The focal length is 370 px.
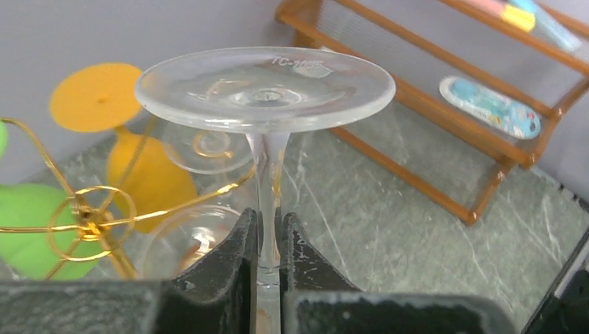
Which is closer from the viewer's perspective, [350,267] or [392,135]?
[350,267]

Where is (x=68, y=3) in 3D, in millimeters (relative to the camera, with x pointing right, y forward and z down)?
(-292, 469, -211)

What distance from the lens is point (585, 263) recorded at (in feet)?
2.09

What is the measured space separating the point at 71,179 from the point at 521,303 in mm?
766

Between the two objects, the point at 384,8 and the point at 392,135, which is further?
the point at 384,8

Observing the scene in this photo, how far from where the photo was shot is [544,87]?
27.32 inches

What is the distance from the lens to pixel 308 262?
0.295 ft

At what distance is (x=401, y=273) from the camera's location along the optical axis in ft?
1.93

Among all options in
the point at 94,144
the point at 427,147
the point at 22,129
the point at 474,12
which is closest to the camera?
the point at 474,12

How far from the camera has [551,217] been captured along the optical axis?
0.68 meters

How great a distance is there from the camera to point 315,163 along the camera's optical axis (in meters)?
0.69

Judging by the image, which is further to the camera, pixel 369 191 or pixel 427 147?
pixel 427 147

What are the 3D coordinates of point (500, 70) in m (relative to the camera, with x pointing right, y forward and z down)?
(0.414, 0.738, -0.194)

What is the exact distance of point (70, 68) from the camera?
52.9cm

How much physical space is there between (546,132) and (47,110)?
2.504 feet

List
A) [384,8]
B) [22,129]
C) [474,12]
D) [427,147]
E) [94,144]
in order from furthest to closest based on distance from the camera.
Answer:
1. [384,8]
2. [427,147]
3. [94,144]
4. [22,129]
5. [474,12]

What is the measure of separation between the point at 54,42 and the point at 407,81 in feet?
1.75

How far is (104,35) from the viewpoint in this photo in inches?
20.96

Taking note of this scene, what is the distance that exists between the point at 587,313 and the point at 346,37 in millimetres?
592

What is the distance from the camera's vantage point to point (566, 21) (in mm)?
512

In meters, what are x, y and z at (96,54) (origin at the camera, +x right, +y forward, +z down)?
(-0.296, 0.543, -0.169)

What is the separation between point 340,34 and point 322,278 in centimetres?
71.8

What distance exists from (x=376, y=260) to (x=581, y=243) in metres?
0.39
